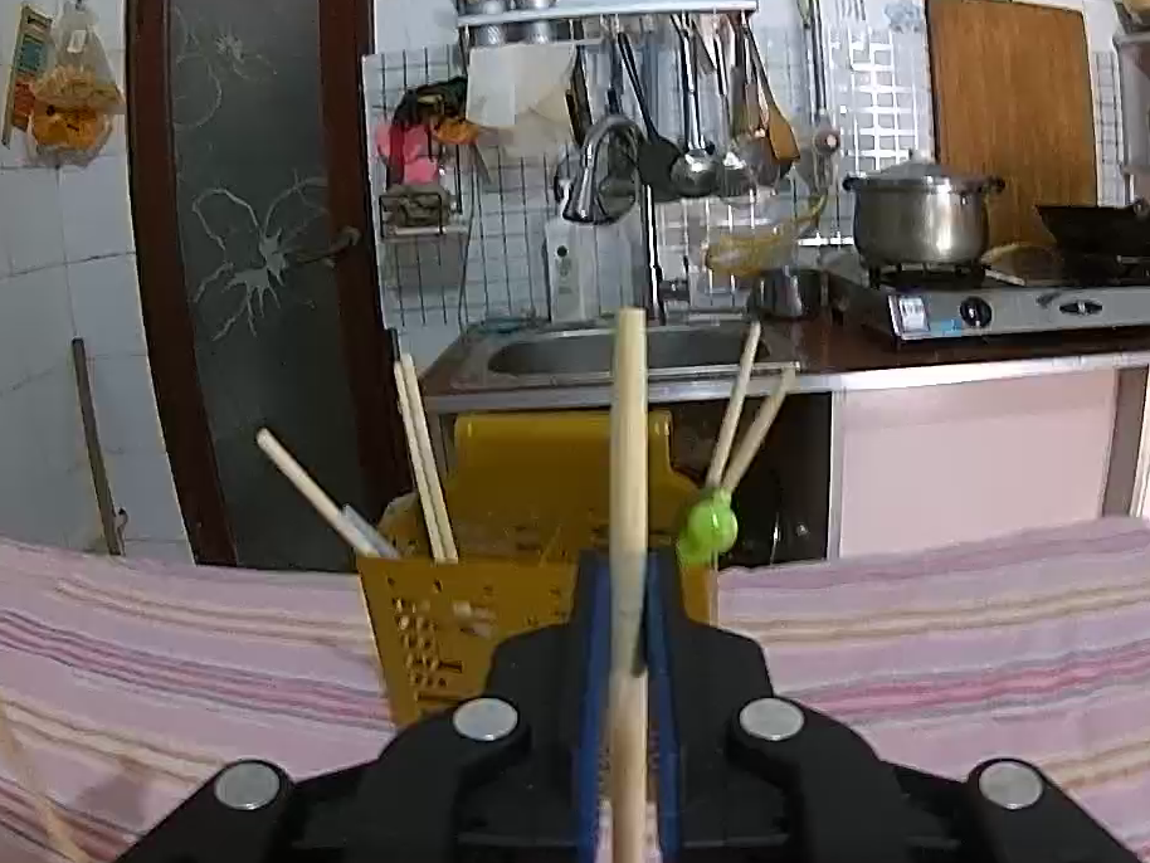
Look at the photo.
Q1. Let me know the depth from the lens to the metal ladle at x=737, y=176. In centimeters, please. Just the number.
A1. 148.7

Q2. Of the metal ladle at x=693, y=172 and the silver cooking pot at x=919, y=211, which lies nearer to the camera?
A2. silver cooking pot

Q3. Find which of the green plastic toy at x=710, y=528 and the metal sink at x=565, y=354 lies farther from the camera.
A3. metal sink

